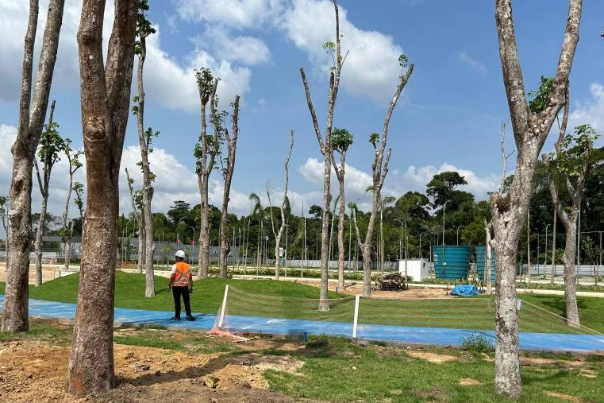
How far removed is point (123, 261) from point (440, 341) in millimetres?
50742

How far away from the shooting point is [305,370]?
7447mm

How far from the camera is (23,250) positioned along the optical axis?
9.71m

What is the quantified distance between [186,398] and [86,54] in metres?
3.66

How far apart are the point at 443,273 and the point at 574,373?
3269 cm

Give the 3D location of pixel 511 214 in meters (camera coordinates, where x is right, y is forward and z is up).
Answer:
(2.53, 6.43, -0.15)

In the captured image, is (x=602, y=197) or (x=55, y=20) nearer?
(x=55, y=20)

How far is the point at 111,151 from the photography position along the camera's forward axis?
18.8ft

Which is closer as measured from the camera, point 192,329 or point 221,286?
point 192,329

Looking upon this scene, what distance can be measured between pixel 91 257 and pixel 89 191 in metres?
0.68

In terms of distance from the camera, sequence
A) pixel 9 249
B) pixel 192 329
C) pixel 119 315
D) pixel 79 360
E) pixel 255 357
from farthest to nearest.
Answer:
pixel 119 315 → pixel 192 329 → pixel 9 249 → pixel 255 357 → pixel 79 360

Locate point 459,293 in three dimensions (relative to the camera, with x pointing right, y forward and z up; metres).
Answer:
(7.35, 24.96, -4.30)

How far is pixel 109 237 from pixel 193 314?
9707 millimetres

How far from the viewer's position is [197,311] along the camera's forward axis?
15.8 m

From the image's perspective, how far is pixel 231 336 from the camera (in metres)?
10.5

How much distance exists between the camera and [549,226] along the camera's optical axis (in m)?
63.8

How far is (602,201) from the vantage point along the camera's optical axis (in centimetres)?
5842

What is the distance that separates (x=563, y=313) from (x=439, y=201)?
64.4 metres

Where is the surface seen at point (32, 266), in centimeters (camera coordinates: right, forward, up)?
(-2430, 4866, -588)

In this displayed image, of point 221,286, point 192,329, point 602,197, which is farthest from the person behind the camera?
point 602,197

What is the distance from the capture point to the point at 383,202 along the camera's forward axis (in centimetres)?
4252

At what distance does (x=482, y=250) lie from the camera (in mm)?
39748

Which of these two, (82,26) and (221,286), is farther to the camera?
(221,286)
